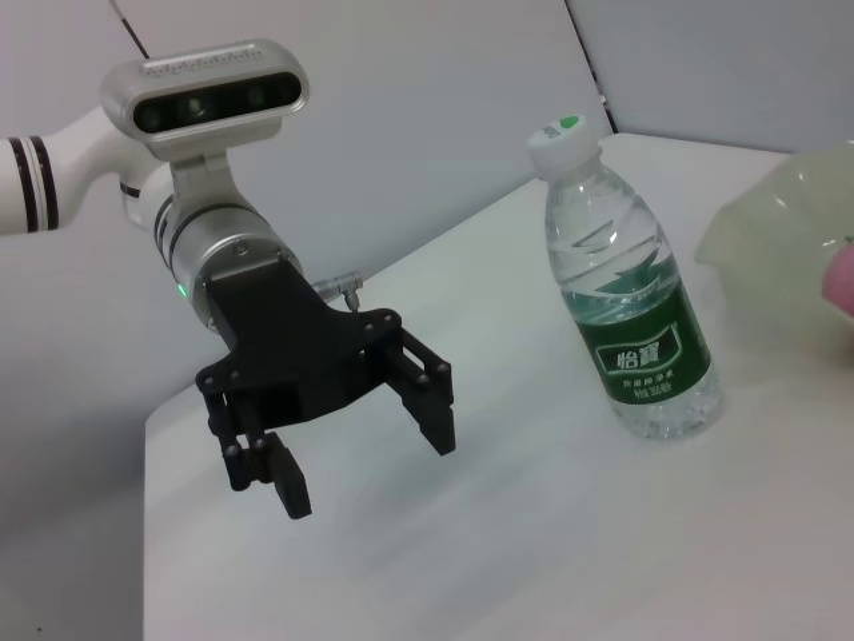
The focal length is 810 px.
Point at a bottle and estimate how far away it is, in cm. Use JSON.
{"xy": [627, 301], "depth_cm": 40.0}
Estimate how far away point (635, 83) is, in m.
0.833
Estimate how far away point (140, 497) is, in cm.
85.2
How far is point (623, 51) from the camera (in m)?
0.821
